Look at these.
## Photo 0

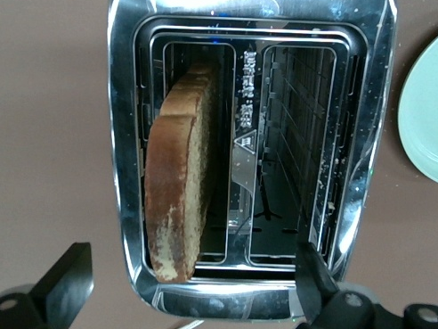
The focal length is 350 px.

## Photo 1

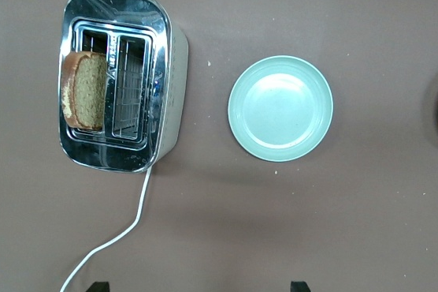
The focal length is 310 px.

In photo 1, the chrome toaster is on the left.
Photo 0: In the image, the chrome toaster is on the right.
